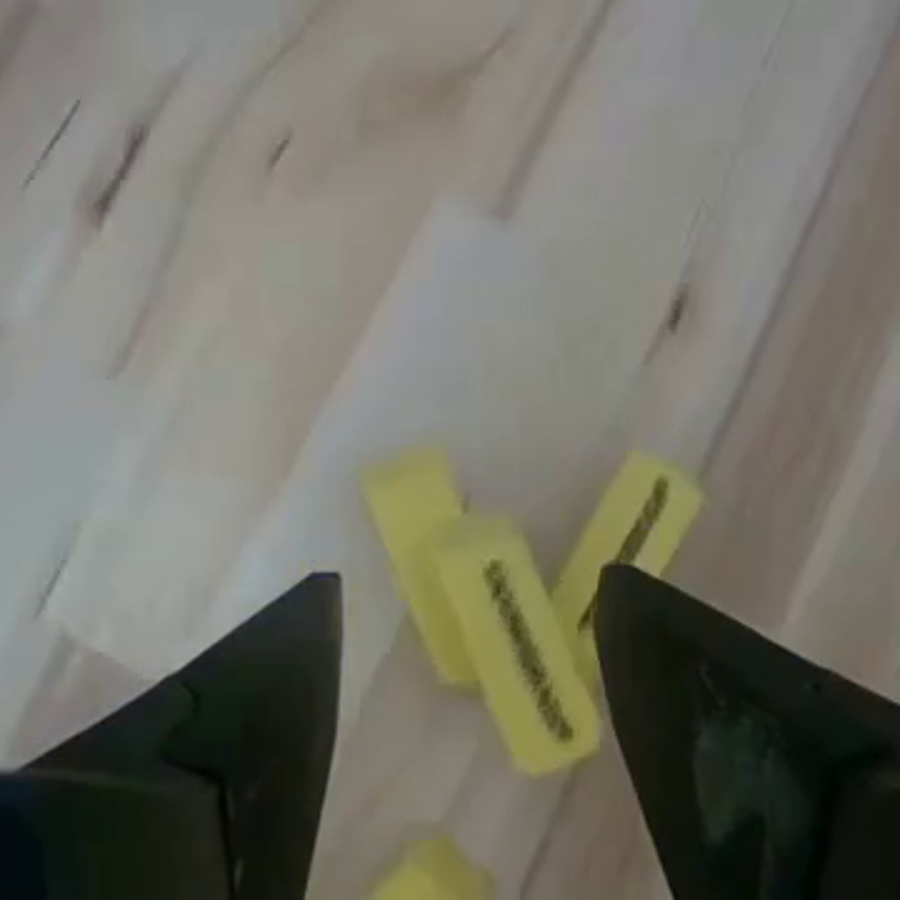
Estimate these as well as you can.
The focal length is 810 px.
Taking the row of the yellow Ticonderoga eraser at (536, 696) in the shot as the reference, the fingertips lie above it.
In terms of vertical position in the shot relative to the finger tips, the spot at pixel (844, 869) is further down.
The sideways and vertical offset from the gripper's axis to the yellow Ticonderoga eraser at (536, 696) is 1.9 centimeters right and 5.7 centimeters down.
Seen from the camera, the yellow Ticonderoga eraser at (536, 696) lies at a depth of 18.2 centimeters.
